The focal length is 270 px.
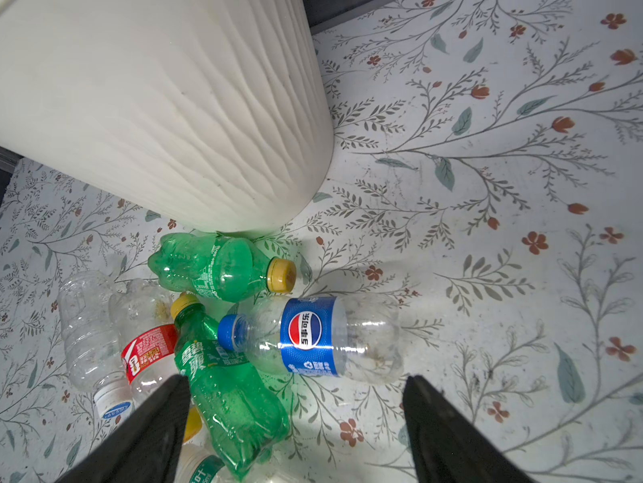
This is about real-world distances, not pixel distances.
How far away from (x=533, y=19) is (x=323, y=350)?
0.367 metres

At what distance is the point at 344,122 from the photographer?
1.059ft

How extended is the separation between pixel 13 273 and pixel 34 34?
1.902 feet

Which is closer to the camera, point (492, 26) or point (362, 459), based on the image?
point (362, 459)

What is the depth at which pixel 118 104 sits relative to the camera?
0.398 ft

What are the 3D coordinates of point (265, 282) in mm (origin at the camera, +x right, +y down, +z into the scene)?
(-54, 35, 251)

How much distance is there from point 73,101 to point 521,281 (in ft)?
1.004

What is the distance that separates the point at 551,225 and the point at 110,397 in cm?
42.8

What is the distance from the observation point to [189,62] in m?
0.127

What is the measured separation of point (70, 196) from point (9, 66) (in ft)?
1.620

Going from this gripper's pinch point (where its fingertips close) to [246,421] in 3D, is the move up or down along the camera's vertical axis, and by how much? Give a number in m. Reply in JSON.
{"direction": "down", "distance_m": 0.077}

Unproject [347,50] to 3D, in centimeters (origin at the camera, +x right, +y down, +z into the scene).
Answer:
(3.2, -23.4, 35.4)

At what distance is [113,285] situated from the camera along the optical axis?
345 millimetres

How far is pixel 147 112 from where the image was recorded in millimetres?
131

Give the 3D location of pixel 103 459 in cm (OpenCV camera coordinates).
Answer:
(-4.9, 4.6, 5.7)

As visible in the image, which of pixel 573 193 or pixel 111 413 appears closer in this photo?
pixel 573 193

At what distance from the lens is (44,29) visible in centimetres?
8.9

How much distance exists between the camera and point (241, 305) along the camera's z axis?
11.53 inches

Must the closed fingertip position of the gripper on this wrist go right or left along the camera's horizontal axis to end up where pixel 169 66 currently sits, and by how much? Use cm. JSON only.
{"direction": "left", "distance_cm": 6.3}

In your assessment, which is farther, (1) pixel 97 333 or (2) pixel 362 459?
(1) pixel 97 333

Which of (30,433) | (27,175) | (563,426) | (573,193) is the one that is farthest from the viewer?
(27,175)

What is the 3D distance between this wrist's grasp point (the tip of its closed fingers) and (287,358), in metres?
0.119

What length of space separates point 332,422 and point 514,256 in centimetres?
19.8

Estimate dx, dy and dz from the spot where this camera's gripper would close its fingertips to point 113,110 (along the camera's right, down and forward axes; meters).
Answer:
(-0.092, -0.109, 0.027)

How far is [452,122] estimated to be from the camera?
28.4 centimetres

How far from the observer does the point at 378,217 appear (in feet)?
0.911

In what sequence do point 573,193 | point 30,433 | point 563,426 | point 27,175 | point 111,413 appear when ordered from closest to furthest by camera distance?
point 563,426
point 573,193
point 111,413
point 30,433
point 27,175
